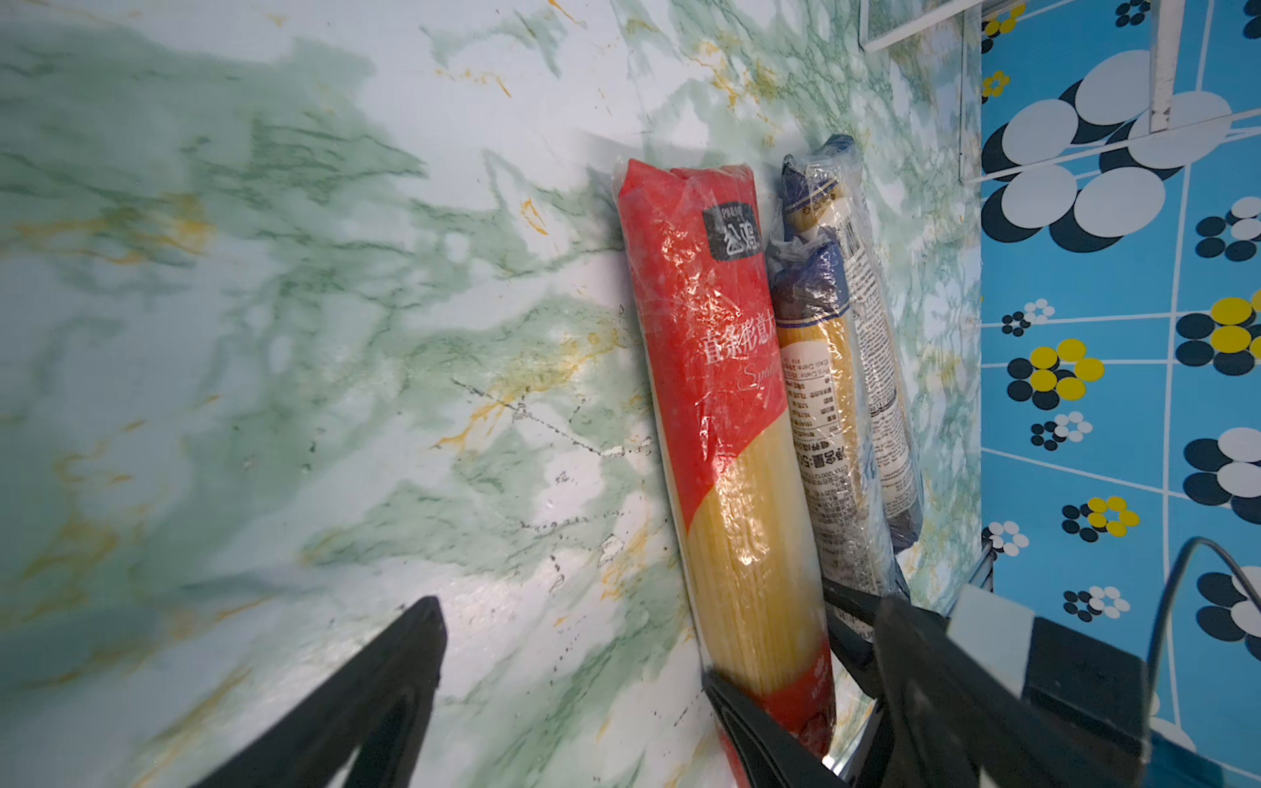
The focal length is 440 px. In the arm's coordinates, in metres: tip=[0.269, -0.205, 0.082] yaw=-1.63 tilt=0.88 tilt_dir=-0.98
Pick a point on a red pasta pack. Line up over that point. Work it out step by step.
Red pasta pack: pixel (716, 383)
Going straight down, the gripper lands at: (503, 536)
Offset right in the picture ≈ 0.065 m
Offset up in the picture ≈ 0.046 m
Picture right, in the arm's axes = (cos(yaw), sin(yaw)) = (cos(-1.63), sin(-1.63)) = (-0.059, -0.998)
Picture up, in the arm's axes = (-sin(yaw), cos(yaw)) = (0.998, -0.059)
Move = offset right × picture right + offset up × picture up = 0.065 × (-0.059, -0.998) + 0.046 × (0.998, -0.059) = (0.042, -0.068) m
New position = tip + move = (0.269, -0.205) + (0.042, -0.068) = (0.311, -0.273) m
Length of the move = √(0.042² + (-0.068)²) = 0.080 m
Lined up to begin with (within 0.02 m)? 0.080 ≥ 0.02, so no
